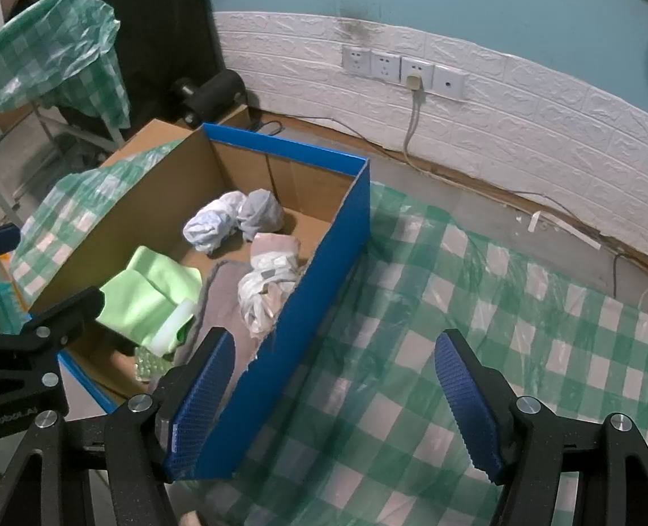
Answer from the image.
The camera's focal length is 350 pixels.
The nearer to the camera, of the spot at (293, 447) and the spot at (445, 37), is the spot at (293, 447).
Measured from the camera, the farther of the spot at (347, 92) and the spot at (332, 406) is the spot at (347, 92).
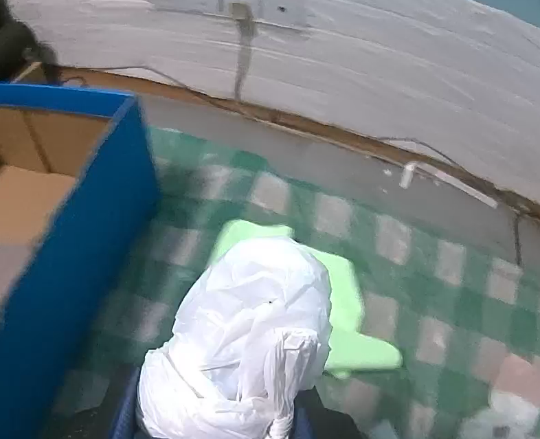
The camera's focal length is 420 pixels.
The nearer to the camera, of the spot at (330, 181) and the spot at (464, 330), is the spot at (464, 330).
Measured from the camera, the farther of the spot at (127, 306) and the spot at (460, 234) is the spot at (460, 234).
